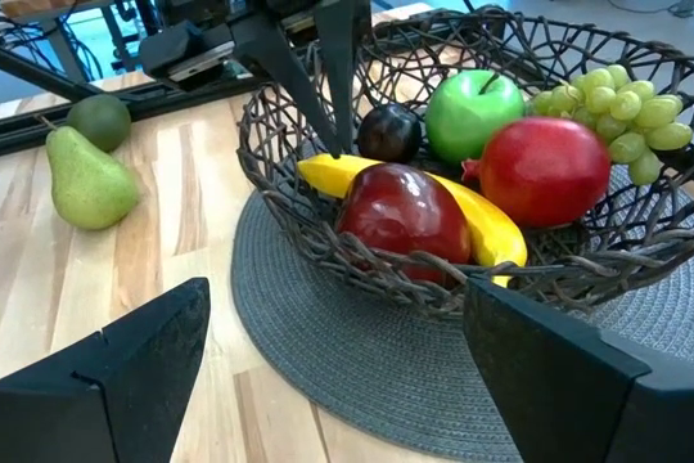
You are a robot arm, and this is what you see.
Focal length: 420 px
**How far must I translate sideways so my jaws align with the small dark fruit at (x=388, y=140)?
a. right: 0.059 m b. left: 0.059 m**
a

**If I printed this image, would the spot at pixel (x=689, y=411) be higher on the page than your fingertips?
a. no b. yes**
a

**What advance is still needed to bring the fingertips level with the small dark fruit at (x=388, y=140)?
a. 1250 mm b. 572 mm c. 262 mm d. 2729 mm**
c

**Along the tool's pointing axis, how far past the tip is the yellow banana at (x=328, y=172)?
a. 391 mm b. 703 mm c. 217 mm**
c

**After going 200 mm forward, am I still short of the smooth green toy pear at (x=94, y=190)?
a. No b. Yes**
b

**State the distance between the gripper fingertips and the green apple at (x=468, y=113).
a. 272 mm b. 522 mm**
a

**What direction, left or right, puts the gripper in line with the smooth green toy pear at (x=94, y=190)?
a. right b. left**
b

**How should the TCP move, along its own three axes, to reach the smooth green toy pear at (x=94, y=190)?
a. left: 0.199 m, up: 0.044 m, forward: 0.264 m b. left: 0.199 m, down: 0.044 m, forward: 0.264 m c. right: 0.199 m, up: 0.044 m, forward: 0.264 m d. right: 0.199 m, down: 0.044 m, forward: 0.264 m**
b

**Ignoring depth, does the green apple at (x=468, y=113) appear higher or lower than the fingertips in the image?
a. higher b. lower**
a

